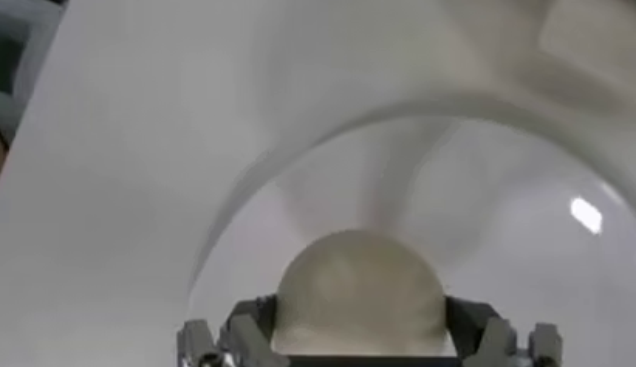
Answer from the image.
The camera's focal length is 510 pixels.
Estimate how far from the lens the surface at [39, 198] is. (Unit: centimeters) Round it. 32 centimeters
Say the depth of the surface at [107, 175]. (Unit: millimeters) 326 millimeters
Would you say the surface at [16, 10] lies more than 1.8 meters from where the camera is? Nope
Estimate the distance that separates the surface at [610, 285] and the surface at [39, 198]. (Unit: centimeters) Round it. 37 centimeters
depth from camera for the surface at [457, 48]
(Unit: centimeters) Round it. 34 centimeters
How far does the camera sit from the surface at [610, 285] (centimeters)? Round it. 32 centimeters
